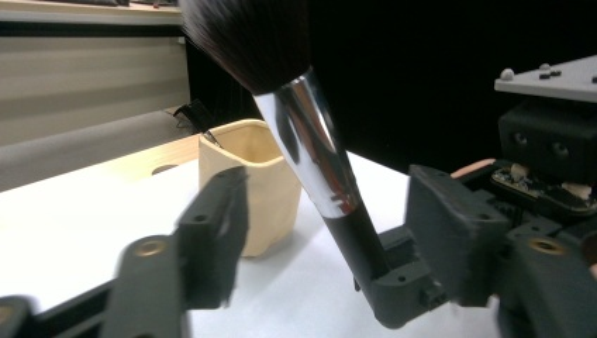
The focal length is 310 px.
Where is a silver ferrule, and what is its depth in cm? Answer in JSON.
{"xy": [293, 107], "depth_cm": 8.8}
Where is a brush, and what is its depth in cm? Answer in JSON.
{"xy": [272, 68], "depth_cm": 8.1}
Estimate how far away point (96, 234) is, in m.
0.296
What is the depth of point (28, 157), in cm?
130.7
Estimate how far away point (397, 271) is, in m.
0.128
